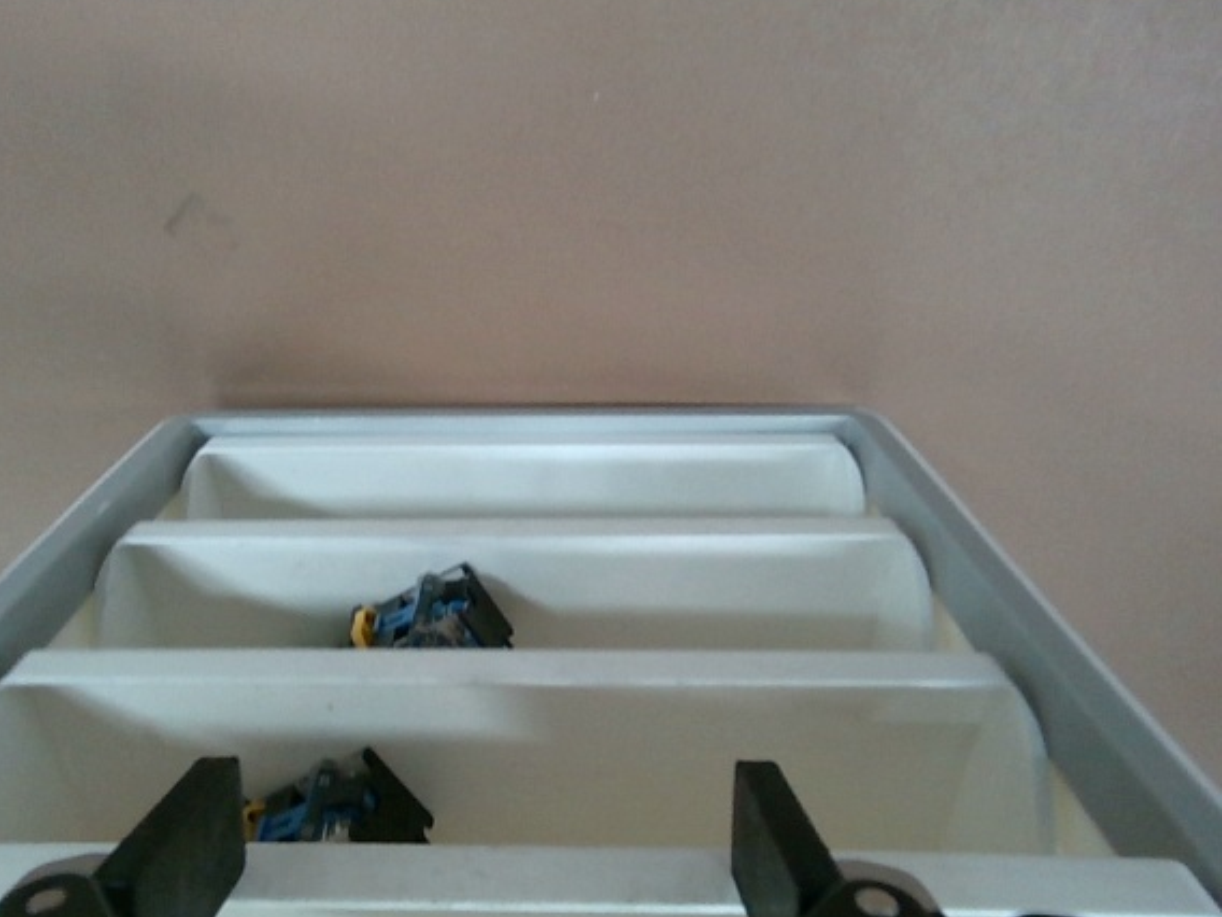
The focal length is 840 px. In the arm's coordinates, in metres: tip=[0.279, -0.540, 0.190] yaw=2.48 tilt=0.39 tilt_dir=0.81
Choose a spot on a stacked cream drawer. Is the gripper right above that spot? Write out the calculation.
Stacked cream drawer: at (510, 875)
Spot straight below the gripper: (487, 808)
Error right in the image: about 0.005 m
Error up in the image: about -0.004 m
Image right, in the arm's axes = (cos(yaw), sin(yaw)) = (cos(2.48), sin(2.48)) = (-0.789, 0.614)
Image up, in the arm's axes = (-sin(yaw), cos(yaw)) = (-0.614, -0.789)
Move = error right * image right + error up * image up = 0.005 * (-0.789, 0.614) + (-0.004) * (-0.614, -0.789) = (-0.001, 0.006) m
Goal = tip + move = (0.279, -0.540) + (-0.001, 0.006) = (0.278, -0.534) m
Length of the move = sqrt((-0.001)^2 + 0.006^2) = 0.006 m
Lined up (within 0.02 m)? 0.006 < 0.02, so yes
